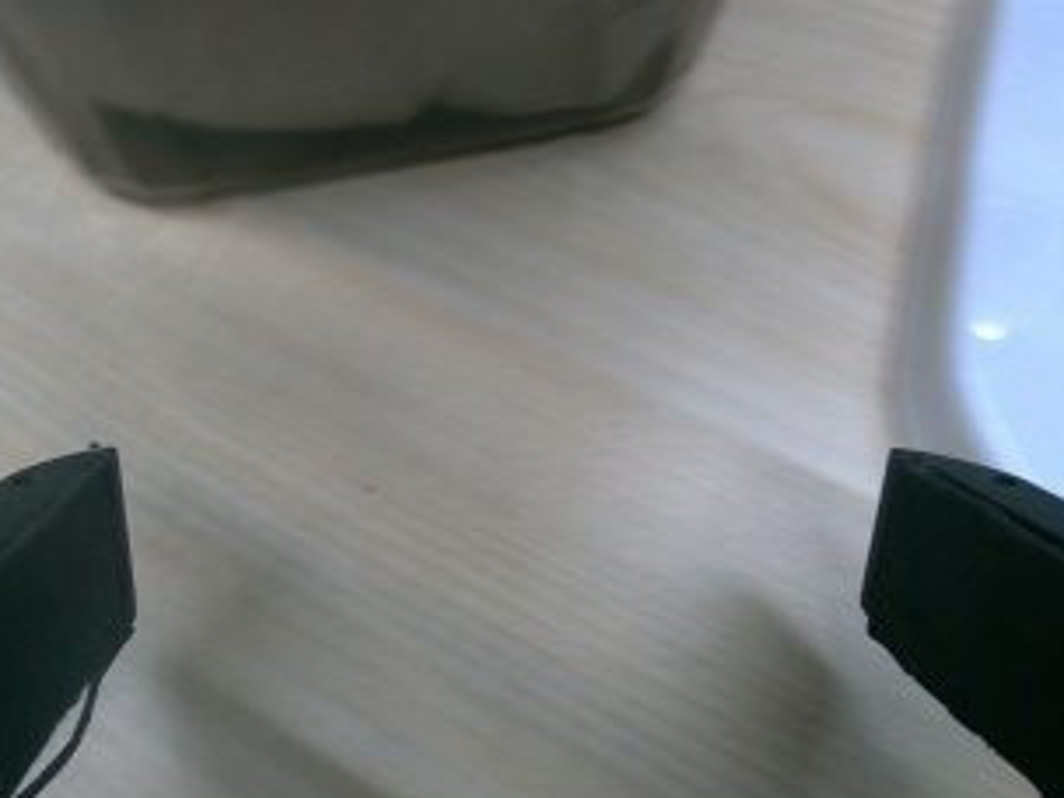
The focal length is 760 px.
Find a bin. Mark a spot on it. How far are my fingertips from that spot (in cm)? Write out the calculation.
Where the fingertips would meet: at (488, 478), depth ≈ 11.2 cm
Bin: at (365, 89), depth ≈ 12.4 cm
Forward = object depth - fingertip depth = 12.4 - 11.2 = 1.2 cm
Right of the fingertips ≈ -1.9 cm
Down from the fingertips ≈ -6.3 cm
Distance = √(forward² + right² + down²) = √(1.2² + (-1.9)² + (-6.3)²) = 6.7 cm
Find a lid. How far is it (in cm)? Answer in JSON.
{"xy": [1055, 264], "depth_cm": 13.3}
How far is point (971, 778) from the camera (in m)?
0.098
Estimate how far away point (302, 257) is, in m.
0.136
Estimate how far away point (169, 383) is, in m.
0.125
